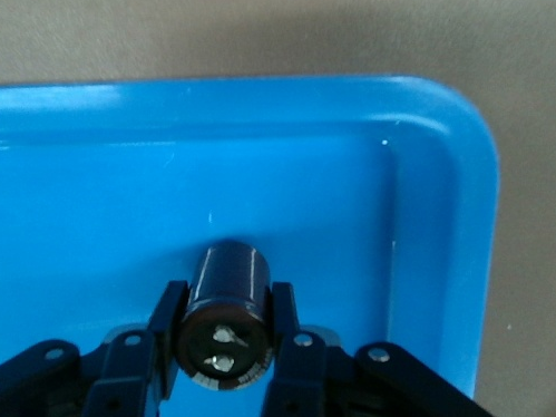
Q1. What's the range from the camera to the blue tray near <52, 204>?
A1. 166 millimetres.

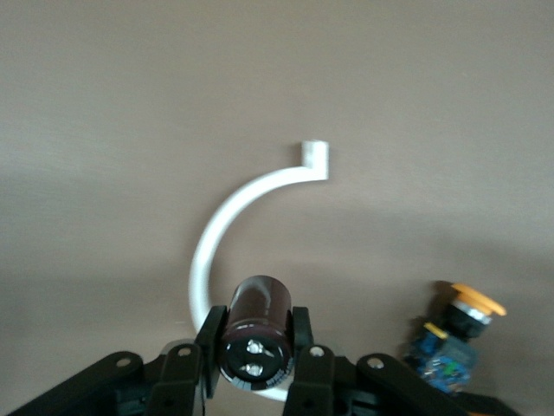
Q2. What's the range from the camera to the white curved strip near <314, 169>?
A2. 224 millimetres.

